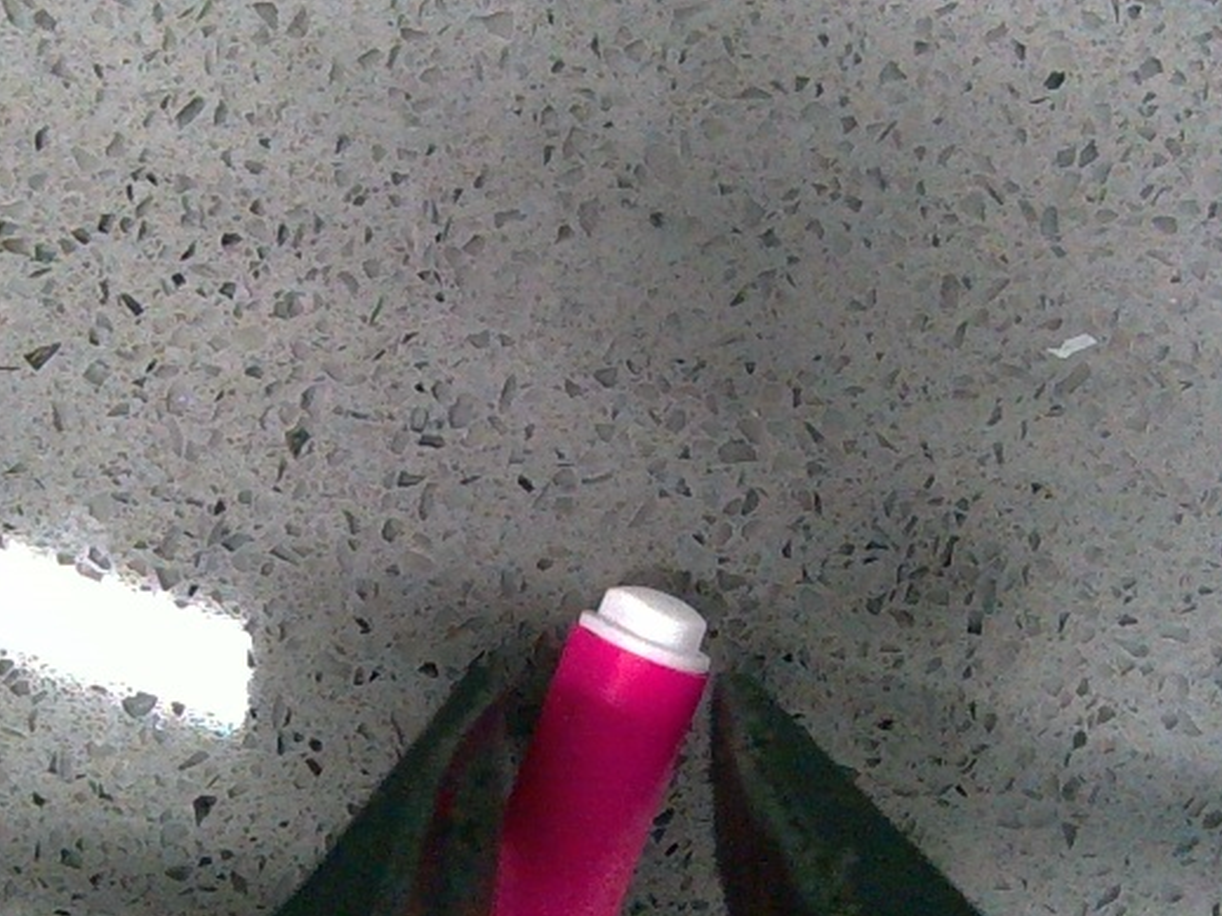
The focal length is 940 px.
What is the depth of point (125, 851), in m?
0.10
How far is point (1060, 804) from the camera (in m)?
0.11
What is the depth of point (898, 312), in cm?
10.7
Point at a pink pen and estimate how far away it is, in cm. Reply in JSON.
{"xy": [632, 672], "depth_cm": 9.3}
